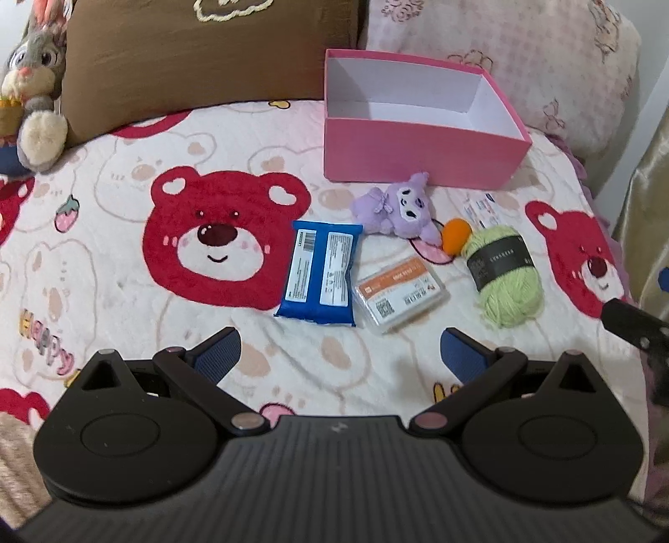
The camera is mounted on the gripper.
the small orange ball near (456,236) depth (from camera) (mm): 366
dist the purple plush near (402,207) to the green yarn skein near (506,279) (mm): 153
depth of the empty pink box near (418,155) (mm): 382
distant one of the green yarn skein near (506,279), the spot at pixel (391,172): spot at pixel (391,172)
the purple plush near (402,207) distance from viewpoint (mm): 376
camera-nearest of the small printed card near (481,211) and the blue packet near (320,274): blue packet
